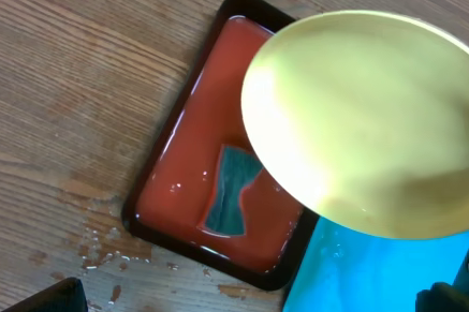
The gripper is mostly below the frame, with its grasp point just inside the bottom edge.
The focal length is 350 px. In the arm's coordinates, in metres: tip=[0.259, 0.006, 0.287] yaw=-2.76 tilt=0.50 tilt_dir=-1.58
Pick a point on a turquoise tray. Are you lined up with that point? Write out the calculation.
Turquoise tray: pixel (365, 273)
Spot straight below the gripper: (200, 206)
Error right in the picture ≈ 0.196 m
Error up in the picture ≈ -0.083 m
Picture right, in the arm's axes = (cos(yaw), sin(yaw)) = (cos(-2.76), sin(-2.76)) = (-0.928, -0.372)
Picture up, in the arm's axes = (-sin(yaw), cos(yaw)) = (0.372, -0.928)
Move = error right × picture right + error up × picture up = 0.196 × (-0.928, -0.372) + (-0.083) × (0.372, -0.928) = (-0.213, 0.004) m
New position = tip + move = (0.259, 0.006) + (-0.213, 0.004) = (0.046, 0.010) m
Length of the move = √((-0.213)² + 0.004²) = 0.213 m
Lined up (within 0.02 m)? 0.213 ≥ 0.02, so no
